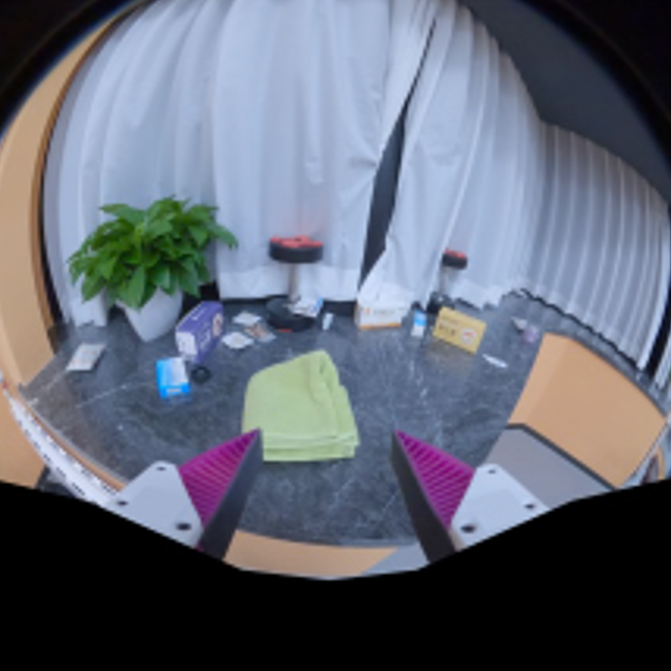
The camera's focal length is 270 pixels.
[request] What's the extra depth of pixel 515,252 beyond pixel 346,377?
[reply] ~0.79 m.
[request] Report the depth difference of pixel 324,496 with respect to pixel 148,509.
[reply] ~0.33 m.
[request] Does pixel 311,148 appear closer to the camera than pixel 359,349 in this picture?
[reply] Yep.
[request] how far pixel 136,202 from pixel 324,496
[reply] ~0.95 m.
